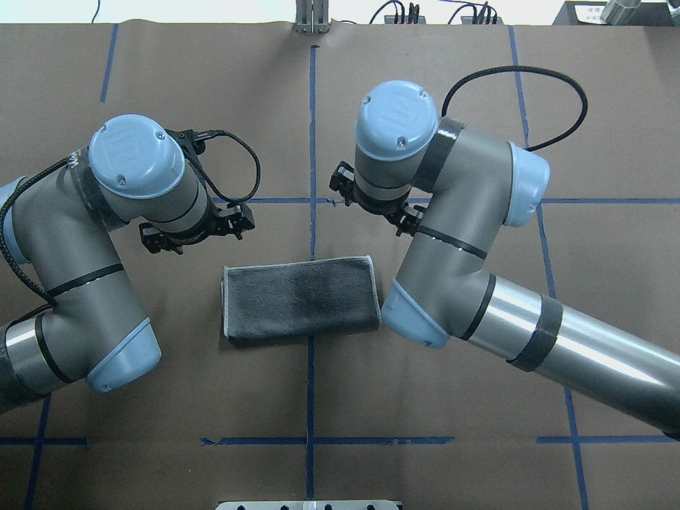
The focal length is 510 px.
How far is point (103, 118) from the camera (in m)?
0.949
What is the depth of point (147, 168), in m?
0.454
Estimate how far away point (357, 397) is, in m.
0.781
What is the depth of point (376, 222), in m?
0.888
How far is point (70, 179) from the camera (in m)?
0.472
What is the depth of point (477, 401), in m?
0.782
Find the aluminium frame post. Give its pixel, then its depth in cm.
(312, 16), 99.0 cm
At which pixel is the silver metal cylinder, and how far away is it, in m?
(616, 12), 1.079 m
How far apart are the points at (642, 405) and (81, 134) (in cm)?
95.0
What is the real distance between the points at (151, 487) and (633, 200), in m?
0.924
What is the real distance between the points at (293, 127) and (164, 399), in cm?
52.7
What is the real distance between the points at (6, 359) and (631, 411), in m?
0.586
